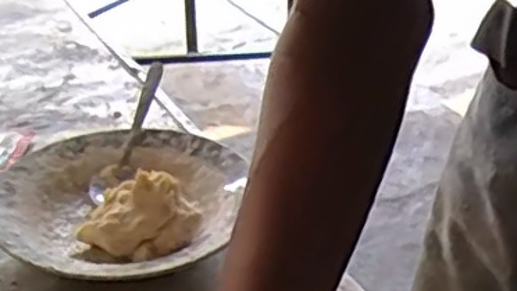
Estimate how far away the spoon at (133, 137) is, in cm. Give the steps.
Edges: (163, 65), (93, 204)
Physical size across the line of sight ≈ 13.6 cm
Size in pixels = √((163 − 93)² + (204 − 65)²) = 156 px
Focal length ≈ 790 px
Distance = focal length × physical size / size in pixels = 790 × 13.6 / 156 = 68.9 cm
